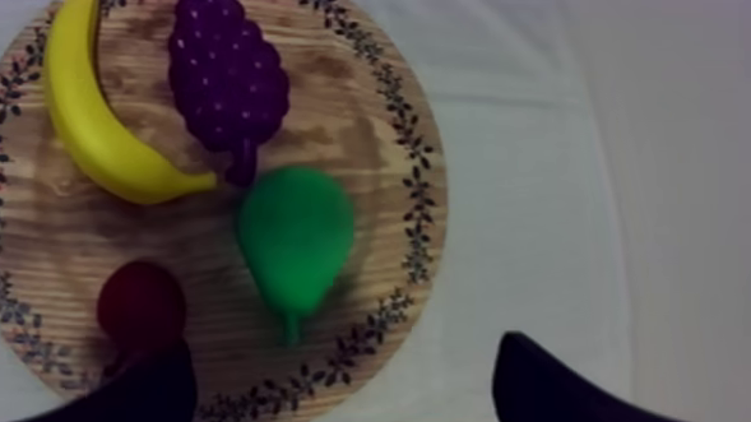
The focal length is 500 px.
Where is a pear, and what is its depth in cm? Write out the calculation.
Location: (295, 242)
Edges: (259, 288), (330, 176)
Size in pixels = sqrt((330 - 259)^2 + (288 - 176)^2) = 133 px
True size ≈ 6.7 cm
Distance from the camera = focal length * true size / size in pixels = 500 * 6.7 / 133 = 25.2 cm
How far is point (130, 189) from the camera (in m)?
0.23
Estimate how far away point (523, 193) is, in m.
0.37
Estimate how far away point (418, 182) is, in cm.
32.0
